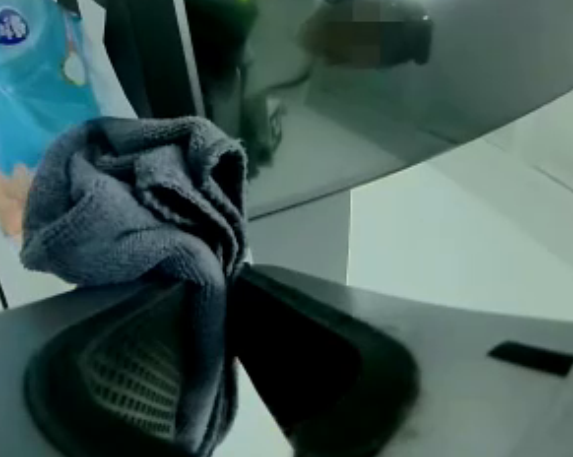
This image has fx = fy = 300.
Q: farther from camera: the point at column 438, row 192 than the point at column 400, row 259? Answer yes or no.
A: yes
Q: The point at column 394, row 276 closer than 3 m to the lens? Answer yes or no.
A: yes
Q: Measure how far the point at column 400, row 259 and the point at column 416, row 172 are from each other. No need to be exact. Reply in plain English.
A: Estimated: 0.9 m.
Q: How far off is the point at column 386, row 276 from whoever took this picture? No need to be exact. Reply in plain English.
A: It's 1.6 m away.
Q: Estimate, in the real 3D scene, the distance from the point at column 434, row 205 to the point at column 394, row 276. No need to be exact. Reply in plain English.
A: I'd say 0.7 m.
